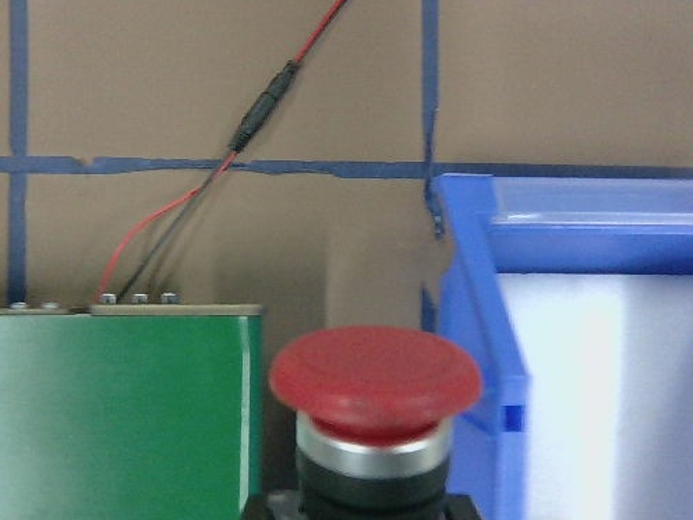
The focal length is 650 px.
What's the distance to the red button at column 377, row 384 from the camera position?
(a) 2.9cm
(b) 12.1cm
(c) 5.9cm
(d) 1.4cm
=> b
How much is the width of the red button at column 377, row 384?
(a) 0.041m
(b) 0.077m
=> a
